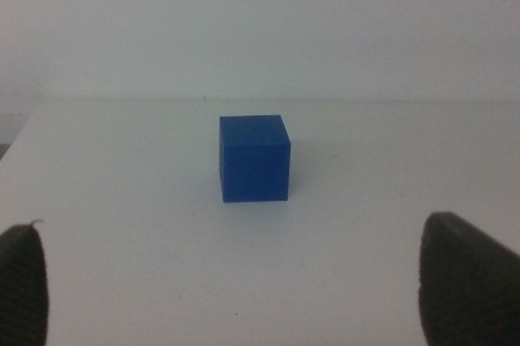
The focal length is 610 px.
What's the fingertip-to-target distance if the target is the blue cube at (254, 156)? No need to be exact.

The fingertips are 33 cm from the blue cube at (254, 156).

